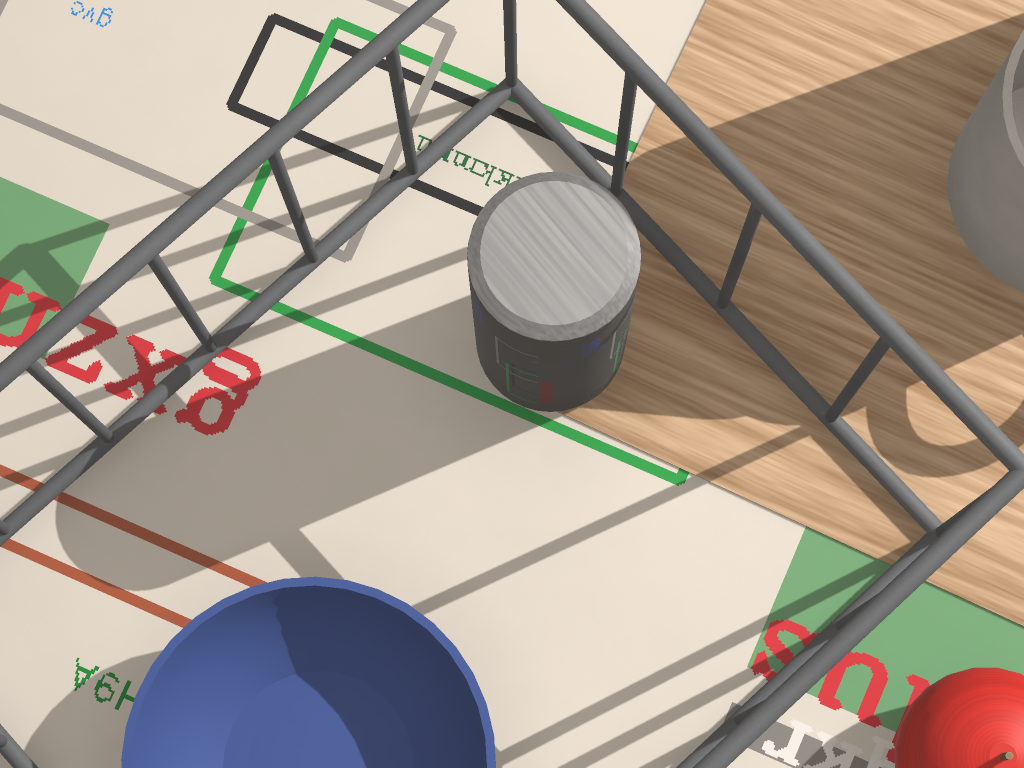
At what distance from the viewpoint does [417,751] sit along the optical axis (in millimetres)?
831

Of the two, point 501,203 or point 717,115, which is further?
point 717,115

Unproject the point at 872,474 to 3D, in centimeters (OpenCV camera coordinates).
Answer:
(12.7, 3.2, 84.8)

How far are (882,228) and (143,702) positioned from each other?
0.311m

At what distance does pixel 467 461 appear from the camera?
85.6 cm

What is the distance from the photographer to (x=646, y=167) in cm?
87.4

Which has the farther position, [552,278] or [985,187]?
[985,187]

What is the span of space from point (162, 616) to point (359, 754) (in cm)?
8.5

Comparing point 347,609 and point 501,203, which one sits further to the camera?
point 347,609

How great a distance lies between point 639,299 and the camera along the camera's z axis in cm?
86.5

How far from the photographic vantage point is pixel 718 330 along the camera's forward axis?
2.831 ft

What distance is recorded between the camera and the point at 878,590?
2.749ft

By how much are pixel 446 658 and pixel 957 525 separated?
19.5cm

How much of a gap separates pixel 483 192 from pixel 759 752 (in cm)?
22.3

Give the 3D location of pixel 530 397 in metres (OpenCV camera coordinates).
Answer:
(0.006, 0.005, 0.831)

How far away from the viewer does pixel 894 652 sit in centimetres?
84.2

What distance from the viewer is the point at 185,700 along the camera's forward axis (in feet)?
2.690

